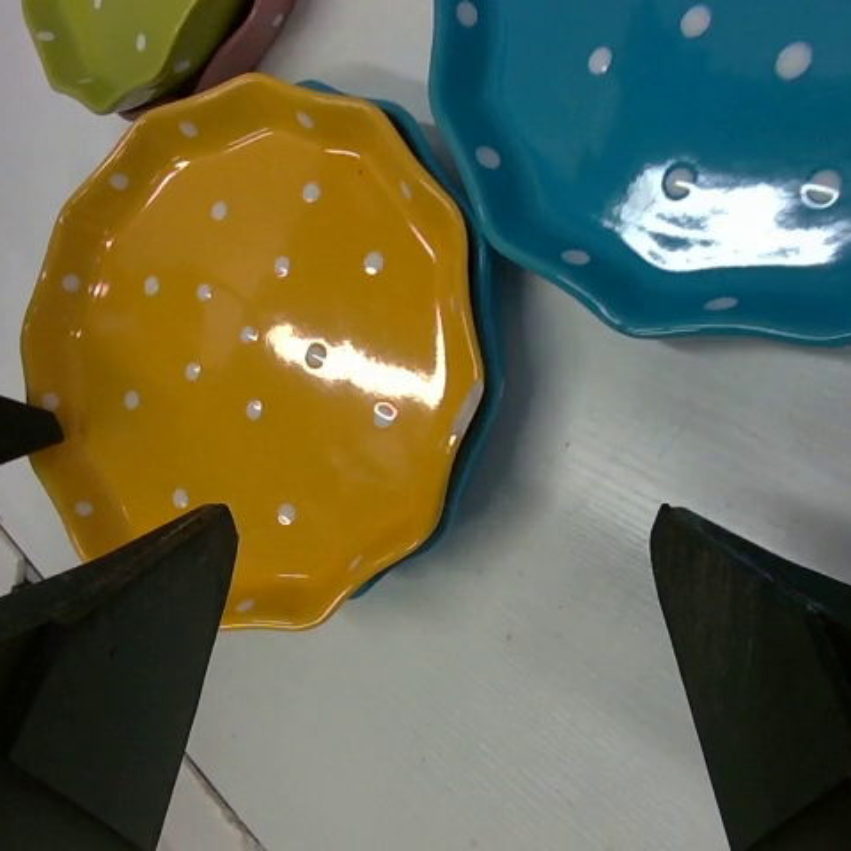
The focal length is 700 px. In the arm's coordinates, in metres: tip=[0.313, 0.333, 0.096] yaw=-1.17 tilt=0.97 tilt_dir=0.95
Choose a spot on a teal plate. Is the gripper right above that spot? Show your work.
Teal plate: at (782, 169)
Going straight down, the gripper lands at: (613, 471)
Error right in the picture ≈ 0.050 m
Error up in the picture ≈ 0.082 m
Picture right, in the arm's axes = (cos(yaw), sin(yaw)) = (cos(-1.17), sin(-1.17)) = (0.390, -0.921)
Picture up, in the arm's axes = (-sin(yaw), cos(yaw)) = (0.921, 0.390)
Move = error right · picture right + error up · picture up = 0.050 · (0.390, -0.921) + 0.082 · (0.921, 0.390) = (0.095, -0.014) m
New position = tip + move = (0.313, 0.333) + (0.095, -0.014) = (0.408, 0.319) m
Distance to move = √(0.095² + (-0.014)²) = 0.096 m
Lined up (within 0.02 m)? 0.096 ≥ 0.02, so no
